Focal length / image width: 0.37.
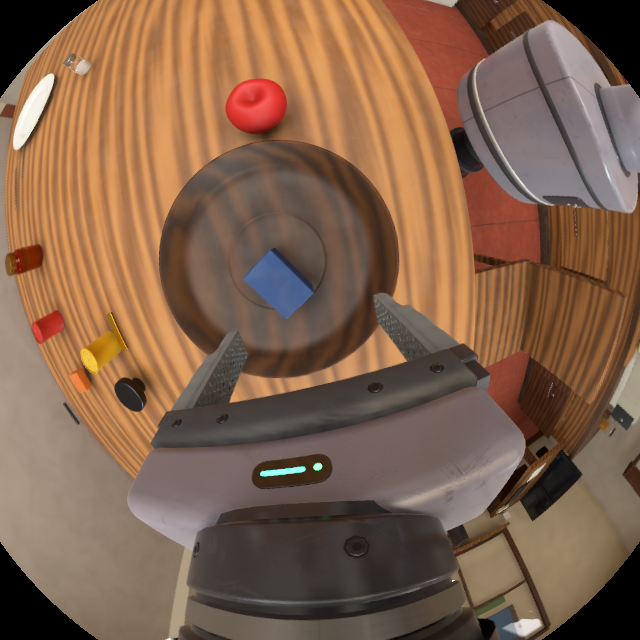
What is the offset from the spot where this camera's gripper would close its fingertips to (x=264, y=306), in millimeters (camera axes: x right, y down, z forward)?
(-84, -28, 202)

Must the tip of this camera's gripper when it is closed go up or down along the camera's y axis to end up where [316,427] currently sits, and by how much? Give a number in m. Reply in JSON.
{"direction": "down", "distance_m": 0.024}

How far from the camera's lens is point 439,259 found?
1.258ft

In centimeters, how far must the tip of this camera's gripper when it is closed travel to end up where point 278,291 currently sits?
15.7

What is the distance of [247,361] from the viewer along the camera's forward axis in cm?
37.7

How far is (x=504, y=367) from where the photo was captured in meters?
1.543

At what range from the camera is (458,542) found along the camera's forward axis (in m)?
1.114

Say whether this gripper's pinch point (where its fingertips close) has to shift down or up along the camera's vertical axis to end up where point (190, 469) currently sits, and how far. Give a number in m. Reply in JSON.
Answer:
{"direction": "down", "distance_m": 0.036}

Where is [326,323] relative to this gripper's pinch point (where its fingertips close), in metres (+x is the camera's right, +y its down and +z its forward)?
(0.021, 0.001, 0.207)

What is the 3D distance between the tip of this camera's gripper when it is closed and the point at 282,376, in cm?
21.3

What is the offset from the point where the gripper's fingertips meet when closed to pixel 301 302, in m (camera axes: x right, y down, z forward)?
(-0.017, -0.030, 0.151)

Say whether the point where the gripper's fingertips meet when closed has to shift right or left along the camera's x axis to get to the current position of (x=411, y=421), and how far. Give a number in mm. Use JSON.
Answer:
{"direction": "right", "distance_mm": 32}

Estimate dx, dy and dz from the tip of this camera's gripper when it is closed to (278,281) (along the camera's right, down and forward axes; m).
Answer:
(-0.049, -0.059, 0.137)

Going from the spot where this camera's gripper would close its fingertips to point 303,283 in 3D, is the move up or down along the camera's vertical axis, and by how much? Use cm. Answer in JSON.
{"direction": "up", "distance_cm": 5.6}

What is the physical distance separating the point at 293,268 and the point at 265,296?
0.196ft

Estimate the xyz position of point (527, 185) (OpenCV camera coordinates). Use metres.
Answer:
(0.371, -0.240, 0.251)

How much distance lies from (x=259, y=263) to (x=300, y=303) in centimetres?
8.2

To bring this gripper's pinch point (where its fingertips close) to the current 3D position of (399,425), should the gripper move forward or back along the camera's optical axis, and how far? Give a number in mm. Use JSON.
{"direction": "back", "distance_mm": 135}

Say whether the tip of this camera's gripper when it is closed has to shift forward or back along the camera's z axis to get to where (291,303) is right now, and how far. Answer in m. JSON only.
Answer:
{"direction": "forward", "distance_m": 0.150}

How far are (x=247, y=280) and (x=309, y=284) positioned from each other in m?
0.094
